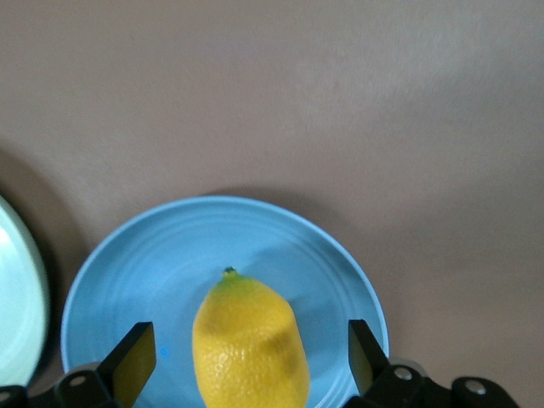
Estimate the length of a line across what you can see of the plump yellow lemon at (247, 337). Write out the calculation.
True size ≈ 5.6 cm
Edges: (192, 337), (300, 337)
Size in the image = 300 - 192 = 108 px
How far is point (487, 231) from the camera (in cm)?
20.3
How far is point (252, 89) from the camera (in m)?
0.196
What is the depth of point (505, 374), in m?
0.216
